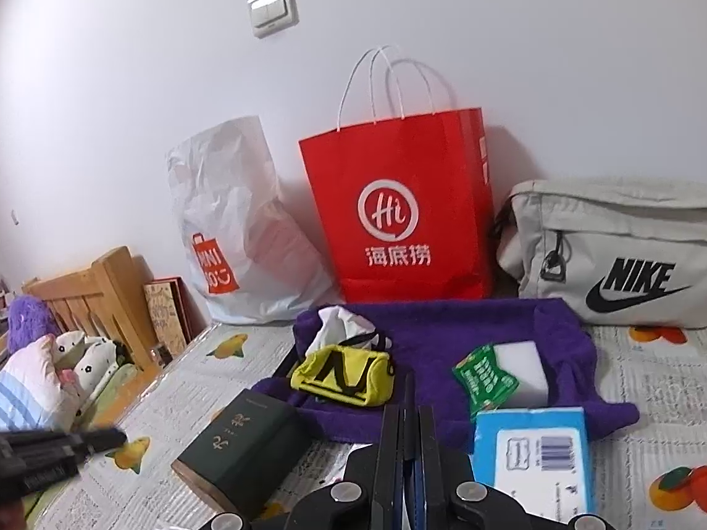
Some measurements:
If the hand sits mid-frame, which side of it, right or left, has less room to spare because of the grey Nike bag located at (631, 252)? Right
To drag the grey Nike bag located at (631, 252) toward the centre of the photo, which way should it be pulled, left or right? Left
